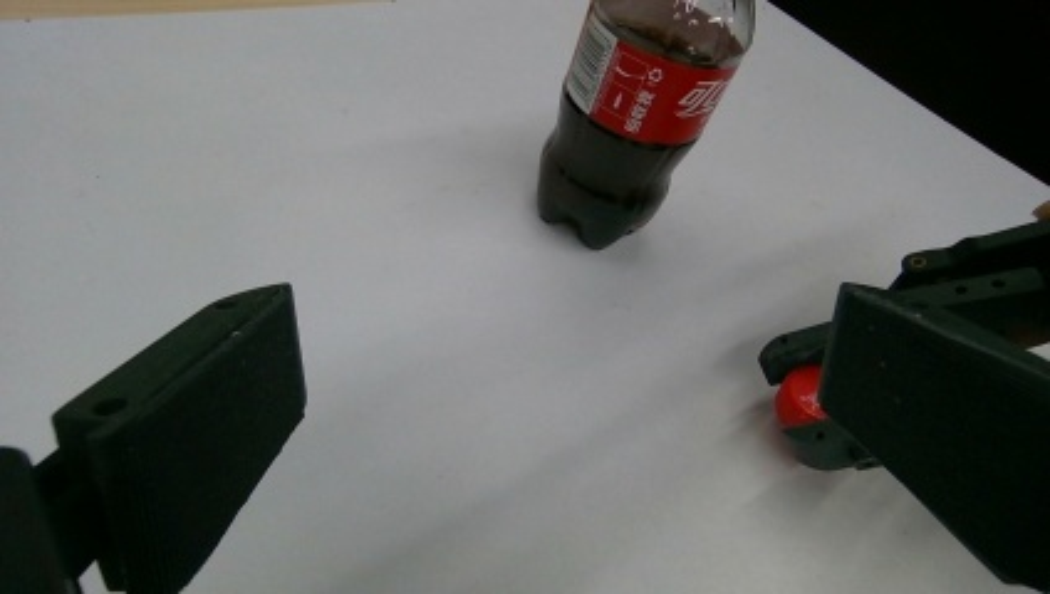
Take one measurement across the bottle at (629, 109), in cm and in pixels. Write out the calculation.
Actual span ≈ 5.8 cm
Edge pixels: (562, 87), (698, 133)
Span in pixels = sqrt((698 - 562)^2 + (133 - 87)^2) = 144 px
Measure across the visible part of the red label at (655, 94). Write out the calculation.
Actual span ≈ 5.7 cm
Edge pixels: (573, 63), (710, 115)
Span in pixels = sqrt((710 - 573)^2 + (115 - 63)^2) = 147 px
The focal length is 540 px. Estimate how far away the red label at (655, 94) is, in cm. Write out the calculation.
Depth = focal length * actual span / span in pixels = 540 * 5.7 / 147 = 20.9 cm
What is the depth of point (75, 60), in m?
0.262
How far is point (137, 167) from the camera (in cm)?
23.0
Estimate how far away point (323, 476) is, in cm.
17.0
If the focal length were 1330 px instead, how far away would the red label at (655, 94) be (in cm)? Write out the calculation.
Depth = focal length * actual span / span in pixels = 1330 * 5.7 / 147 = 51.6 cm
